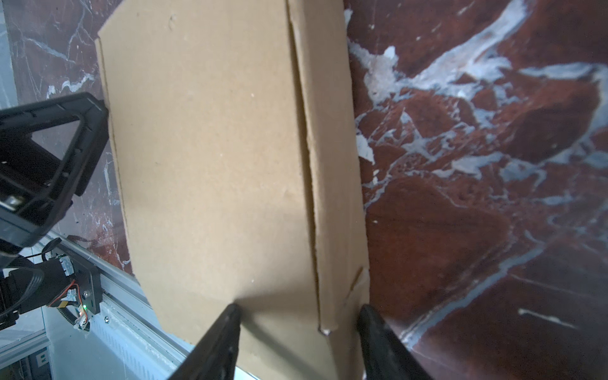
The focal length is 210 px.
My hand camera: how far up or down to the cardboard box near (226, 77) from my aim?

up by 8.8 cm

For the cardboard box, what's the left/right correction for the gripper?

left by 2.9 cm

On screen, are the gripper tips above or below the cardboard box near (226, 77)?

below

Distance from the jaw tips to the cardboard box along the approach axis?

3.4 cm

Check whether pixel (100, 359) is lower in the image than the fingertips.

yes

